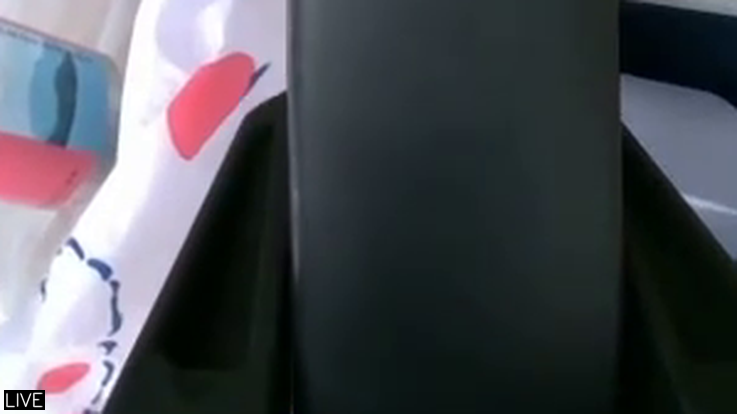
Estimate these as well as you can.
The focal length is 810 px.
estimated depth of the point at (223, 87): 0.178 meters
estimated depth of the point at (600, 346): 0.087 meters
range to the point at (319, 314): 0.085 meters
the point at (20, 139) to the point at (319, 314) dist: 0.180 meters
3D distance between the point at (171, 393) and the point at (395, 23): 0.044 meters
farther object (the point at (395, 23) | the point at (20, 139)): the point at (20, 139)
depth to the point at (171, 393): 0.079 meters
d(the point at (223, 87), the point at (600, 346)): 0.115 meters
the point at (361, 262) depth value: 0.085 meters
